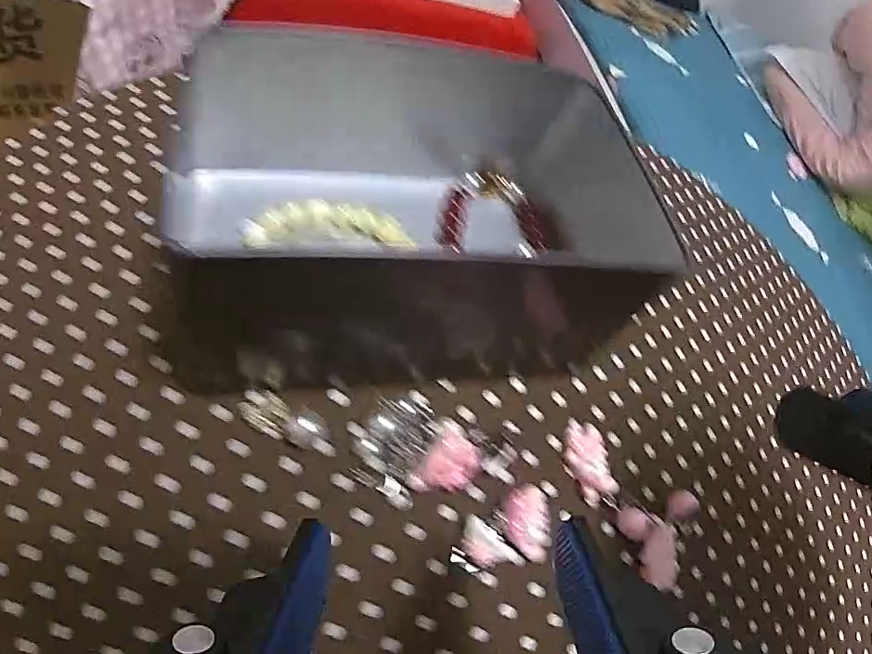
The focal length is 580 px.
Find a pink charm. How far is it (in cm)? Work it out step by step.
Location: (586, 459)
Opposite edges: (574, 421), (599, 501)
Apparent size = √((599 - 574)² + (501 - 421)²) = 84 px
Real size ≈ 3.0 cm
Depth = focal length · real size / apparent size = 580 · 3.0 / 84 = 20.7 cm
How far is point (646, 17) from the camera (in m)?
1.104
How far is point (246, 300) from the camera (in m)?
0.127
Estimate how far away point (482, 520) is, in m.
0.169
